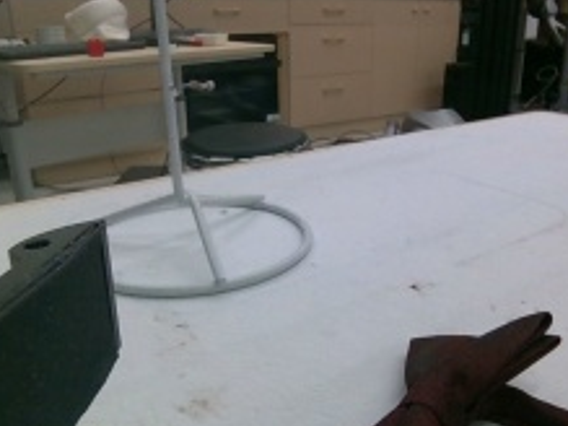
How far is the point at 455,297 from me, looking through this camera? Measure in feet.
0.9
What is the distance between the point at 120,406 and the point at 462,313, measured point to point? Measure in feet.
0.5
Tell me how far into the scene the point at 120,406 sits, measured from the camera. Measure in feet.
0.7
Which object, the point at 462,313 or the point at 395,22, has more distance to the camera?
point at 395,22
